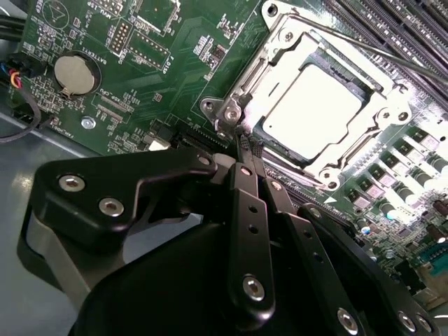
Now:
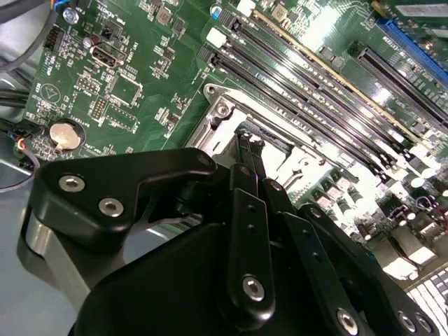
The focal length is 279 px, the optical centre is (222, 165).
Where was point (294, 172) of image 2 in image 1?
[367, 128]
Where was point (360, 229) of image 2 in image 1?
[437, 207]
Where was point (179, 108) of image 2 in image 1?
[227, 37]
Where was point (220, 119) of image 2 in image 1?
[282, 50]
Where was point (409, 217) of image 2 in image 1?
out of view
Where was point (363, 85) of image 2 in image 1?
out of view
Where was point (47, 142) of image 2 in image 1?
[51, 87]
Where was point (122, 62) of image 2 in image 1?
out of view
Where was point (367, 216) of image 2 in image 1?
[446, 191]
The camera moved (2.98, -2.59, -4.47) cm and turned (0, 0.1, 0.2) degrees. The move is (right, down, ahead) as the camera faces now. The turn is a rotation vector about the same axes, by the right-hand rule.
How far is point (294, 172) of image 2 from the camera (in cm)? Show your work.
In image 1: (367, 128)
Lens distortion: small
Corrected for the turn = (367, 128) rotated by (0, -0.1, -0.2) degrees = (366, 128)
Parallax in x = 366 - 294 = 72 px
Pixels from centre = 366 - 222 = 144 px
Depth = (focal length * move right - pixels from centre * move ahead) / parallax = (279 * 2.98 - 144 * (-4.47)) / 72 = (831.42 - (-643.68)) / 72 = 1475.1 / 72 = 20.5 cm
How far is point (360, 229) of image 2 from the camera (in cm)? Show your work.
In image 1: (437, 207)
Lens distortion: small
Corrected for the turn = (437, 207) rotated by (0, -0.1, -0.2) degrees = (436, 206)
Parallax in x = 436 - 360 = 76 px
Pixels from centre = 436 - 222 = 214 px
Depth = (focal length * move right - pixels from centre * move ahead) / parallax = (279 * 2.98 - 214 * (-4.47)) / 76 = (831.42 - (-956.58)) / 76 = 1788 / 76 = 23.5 cm
